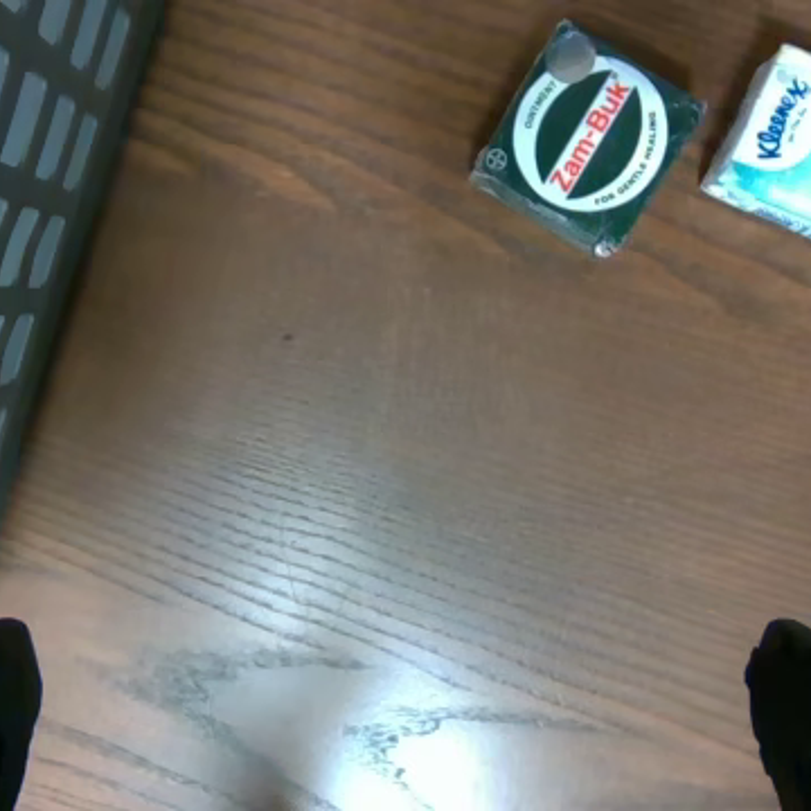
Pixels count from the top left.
Question: Is the green Zam-Buk tin's width under 10 cm? (yes/no)
Answer: Yes

Question: Report the depth value at the green Zam-Buk tin. Measure in centimeters.
Answer: 26.3

